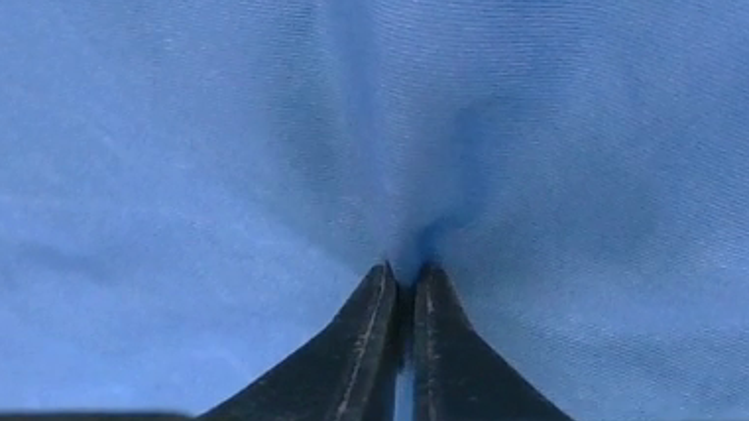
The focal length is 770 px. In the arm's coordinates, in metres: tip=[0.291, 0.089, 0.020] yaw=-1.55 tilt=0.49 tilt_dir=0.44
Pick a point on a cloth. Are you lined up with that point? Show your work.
Cloth: at (437, 4)
Where the gripper would land: (416, 271)
Offset right in the image ≈ 0.005 m
Offset up in the image ≈ 0.054 m
Image right, in the arm's axes = (cos(yaw), sin(yaw)) = (cos(-1.55), sin(-1.55)) = (0.021, -1.000)
Image up, in the arm's axes = (-sin(yaw), cos(yaw)) = (1.000, 0.021)
Move = offset right × image right + offset up × image up = 0.005 × (0.021, -1.000) + 0.054 × (1.000, 0.021) = (0.054, -0.004) m
Goal = tip + move = (0.291, 0.089) + (0.054, -0.004) = (0.345, 0.085) m
Distance to move = √(0.054² + (-0.004)²) = 0.054 m
Lined up (within 0.02 m)? 0.054 ≥ 0.02, so no
